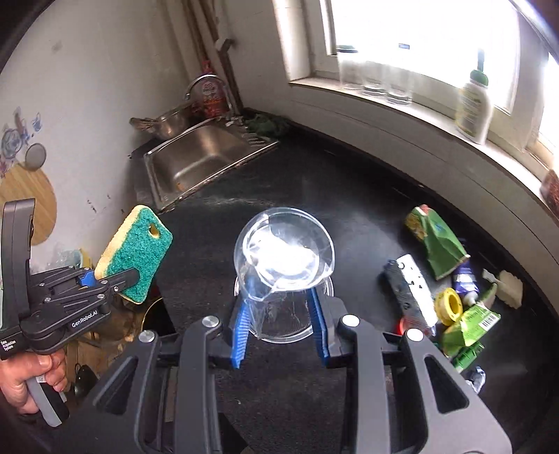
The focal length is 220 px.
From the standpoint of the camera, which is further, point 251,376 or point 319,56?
point 319,56

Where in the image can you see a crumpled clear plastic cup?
[283, 258]

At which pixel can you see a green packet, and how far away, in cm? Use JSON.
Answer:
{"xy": [437, 241], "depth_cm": 28.1}

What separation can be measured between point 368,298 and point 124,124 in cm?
120.5

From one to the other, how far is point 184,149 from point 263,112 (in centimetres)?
40.5

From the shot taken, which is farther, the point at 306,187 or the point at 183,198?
the point at 183,198

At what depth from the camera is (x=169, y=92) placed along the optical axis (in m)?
0.82

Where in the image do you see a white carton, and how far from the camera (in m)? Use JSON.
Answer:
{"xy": [416, 283], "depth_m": 0.250}

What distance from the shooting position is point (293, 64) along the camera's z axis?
47.4 centimetres

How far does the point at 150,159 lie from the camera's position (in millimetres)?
727

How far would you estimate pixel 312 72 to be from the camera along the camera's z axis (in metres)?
0.51

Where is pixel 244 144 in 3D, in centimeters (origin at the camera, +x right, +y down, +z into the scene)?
(-11.8, -26.8, 64.1)

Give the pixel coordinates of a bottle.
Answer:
(472, 105)

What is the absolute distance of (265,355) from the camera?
0.26m

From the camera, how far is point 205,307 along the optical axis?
0.32m

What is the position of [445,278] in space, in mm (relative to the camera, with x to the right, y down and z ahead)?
(281, 85, 280)

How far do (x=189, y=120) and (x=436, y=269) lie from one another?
3.325 ft

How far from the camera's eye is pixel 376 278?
310 mm

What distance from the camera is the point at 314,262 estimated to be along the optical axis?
4.54 inches

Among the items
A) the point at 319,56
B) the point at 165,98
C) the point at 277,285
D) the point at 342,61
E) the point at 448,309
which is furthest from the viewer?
the point at 165,98

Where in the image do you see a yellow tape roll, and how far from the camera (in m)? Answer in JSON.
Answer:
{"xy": [449, 304], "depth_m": 0.239}

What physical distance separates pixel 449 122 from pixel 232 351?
0.47m
